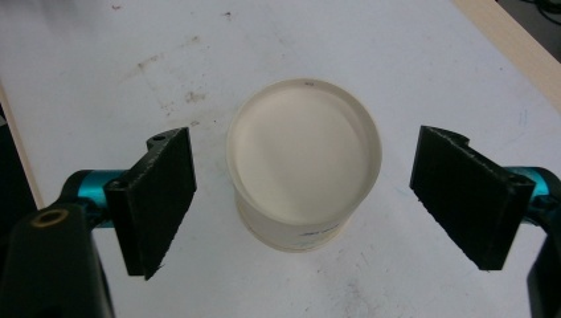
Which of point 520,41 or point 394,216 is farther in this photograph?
point 520,41

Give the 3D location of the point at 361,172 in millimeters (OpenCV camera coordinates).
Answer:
(28, 5, 97)

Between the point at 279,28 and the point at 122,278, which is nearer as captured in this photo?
the point at 122,278

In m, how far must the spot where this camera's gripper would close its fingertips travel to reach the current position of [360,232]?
0.181

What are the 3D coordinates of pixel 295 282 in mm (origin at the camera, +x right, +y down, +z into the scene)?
(14, 111, 256)

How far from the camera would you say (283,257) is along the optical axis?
0.860 feet

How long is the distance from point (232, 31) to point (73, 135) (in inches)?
8.11

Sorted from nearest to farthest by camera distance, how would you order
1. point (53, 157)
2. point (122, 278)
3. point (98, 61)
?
point (122, 278) < point (53, 157) < point (98, 61)

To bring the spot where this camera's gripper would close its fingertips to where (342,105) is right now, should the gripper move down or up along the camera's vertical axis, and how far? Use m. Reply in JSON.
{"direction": "up", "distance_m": 0.026}

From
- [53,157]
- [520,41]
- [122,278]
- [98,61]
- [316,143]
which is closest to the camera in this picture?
[316,143]

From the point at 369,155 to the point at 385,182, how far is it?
0.656 feet

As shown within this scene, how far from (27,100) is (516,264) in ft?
1.684

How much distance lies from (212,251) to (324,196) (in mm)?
197

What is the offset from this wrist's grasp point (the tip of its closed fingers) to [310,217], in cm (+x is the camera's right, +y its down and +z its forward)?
(0.1, 1.3, -1.7)

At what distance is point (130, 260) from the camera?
2.90 inches

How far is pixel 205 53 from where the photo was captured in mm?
327

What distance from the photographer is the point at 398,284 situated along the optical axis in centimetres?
25.6

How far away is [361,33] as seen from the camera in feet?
1.097

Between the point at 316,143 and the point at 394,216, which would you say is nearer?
the point at 316,143

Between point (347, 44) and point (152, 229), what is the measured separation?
31.4 centimetres

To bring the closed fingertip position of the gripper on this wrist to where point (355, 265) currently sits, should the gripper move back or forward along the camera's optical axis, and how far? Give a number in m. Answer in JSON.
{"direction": "forward", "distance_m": 0.148}

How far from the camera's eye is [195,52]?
32.7cm

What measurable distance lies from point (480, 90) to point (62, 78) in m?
0.462

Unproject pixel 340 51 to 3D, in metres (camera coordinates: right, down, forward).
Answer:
(0.069, -0.123, 0.327)

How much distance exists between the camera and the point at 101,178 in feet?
0.265

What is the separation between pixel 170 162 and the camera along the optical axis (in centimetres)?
9.1

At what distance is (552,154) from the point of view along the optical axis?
29.2 centimetres
